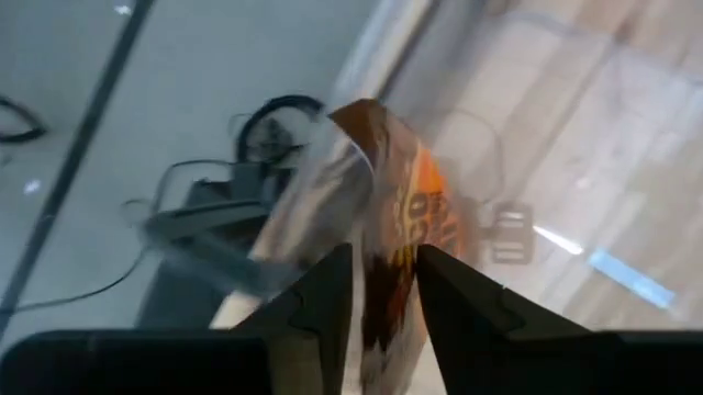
(1) Depth of the orange packet at (x=401, y=209) from the viewer? Tell me briefly.
Solution: Depth: 3.5 inches.
(2) Lining up with the orange packet at (x=401, y=209) — what's the left/right and up/down move for the gripper? Answer in a sentence.
Solution: Correction is 0.1 inches to the right and 0.9 inches up.
